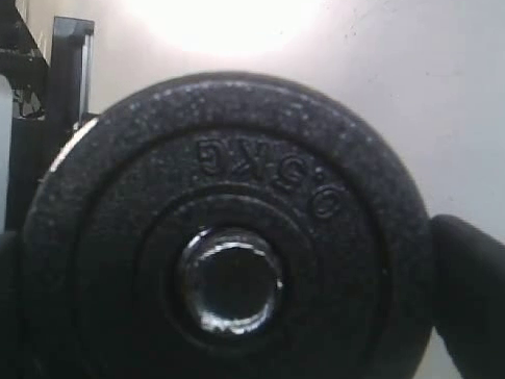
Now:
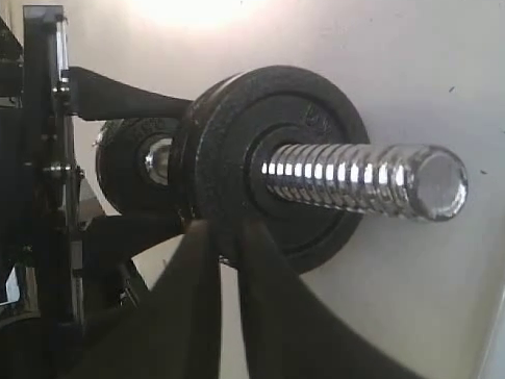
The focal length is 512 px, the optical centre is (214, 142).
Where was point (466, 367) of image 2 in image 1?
out of view
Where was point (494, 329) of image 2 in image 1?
out of view
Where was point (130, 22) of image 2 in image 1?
[155, 35]
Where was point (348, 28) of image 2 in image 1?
[399, 77]
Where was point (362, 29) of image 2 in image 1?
[416, 80]
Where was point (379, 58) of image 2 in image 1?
[431, 114]
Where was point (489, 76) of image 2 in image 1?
out of view
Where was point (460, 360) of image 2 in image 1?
out of view
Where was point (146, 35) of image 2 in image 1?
[170, 51]
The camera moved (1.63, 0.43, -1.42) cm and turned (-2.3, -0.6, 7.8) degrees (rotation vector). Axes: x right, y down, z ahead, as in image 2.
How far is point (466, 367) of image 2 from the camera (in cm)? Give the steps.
In image 1: out of view, so can't triangulate
Depth by eye ≈ 18.9 cm
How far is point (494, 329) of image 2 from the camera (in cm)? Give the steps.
In image 1: out of view, so can't triangulate
Depth by eye ≈ 17.6 cm
